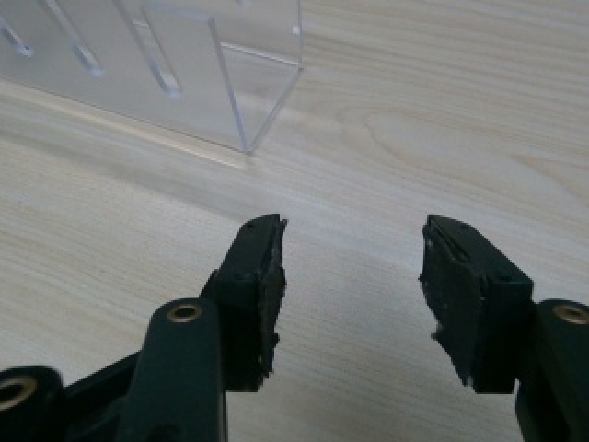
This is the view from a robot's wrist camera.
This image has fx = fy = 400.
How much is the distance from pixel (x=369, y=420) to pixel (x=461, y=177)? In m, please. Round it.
0.11
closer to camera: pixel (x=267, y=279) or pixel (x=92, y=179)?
pixel (x=267, y=279)
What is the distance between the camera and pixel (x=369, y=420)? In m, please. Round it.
0.13
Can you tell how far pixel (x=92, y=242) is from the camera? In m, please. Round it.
0.17
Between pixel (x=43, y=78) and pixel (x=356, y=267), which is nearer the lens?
pixel (x=356, y=267)
